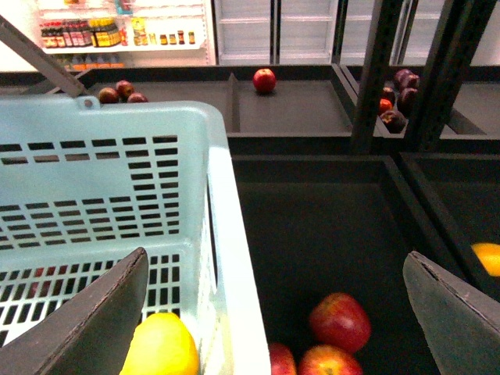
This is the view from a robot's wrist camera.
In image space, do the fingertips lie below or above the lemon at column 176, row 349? Above
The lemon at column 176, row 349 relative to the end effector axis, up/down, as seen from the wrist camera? Down by 17 centimeters
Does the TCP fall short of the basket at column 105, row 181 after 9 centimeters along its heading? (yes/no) Yes
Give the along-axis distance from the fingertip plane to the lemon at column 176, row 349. 8 centimeters
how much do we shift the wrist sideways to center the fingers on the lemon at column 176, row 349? Left by 7 centimeters
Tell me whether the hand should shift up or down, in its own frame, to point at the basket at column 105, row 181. Down
